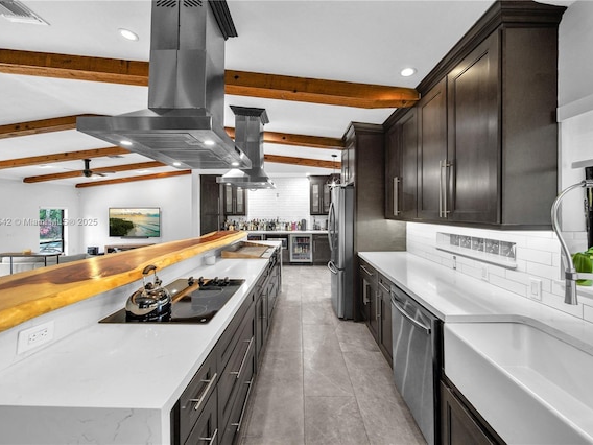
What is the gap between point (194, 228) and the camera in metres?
8.00

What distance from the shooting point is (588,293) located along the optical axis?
1354 millimetres

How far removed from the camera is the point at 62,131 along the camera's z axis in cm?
436

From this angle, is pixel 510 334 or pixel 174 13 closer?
pixel 510 334

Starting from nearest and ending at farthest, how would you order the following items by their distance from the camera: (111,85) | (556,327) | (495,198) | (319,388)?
(556,327) < (495,198) < (319,388) < (111,85)

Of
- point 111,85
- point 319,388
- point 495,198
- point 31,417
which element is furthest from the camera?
point 111,85

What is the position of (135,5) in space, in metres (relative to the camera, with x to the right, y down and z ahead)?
(-1.03, -1.39, 1.80)

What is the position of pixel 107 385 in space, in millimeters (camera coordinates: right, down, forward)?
(-591, 510, 875)

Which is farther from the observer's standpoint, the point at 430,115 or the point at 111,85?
the point at 111,85

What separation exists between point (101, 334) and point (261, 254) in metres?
2.54

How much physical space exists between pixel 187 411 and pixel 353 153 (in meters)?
3.54

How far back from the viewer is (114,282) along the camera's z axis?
1.45 metres

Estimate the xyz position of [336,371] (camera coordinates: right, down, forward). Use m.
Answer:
(0.37, 1.38, 2.58)

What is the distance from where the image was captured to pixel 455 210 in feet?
6.69

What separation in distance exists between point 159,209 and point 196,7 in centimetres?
813

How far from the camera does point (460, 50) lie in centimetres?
194

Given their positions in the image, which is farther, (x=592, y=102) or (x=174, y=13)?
(x=174, y=13)

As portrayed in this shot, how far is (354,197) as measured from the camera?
3815 millimetres

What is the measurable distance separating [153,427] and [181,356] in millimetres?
288

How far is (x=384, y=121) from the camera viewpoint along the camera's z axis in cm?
361

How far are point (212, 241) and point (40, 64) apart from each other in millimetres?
2175

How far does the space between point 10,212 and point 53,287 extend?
340 inches

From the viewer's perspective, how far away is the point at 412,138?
2.81 meters
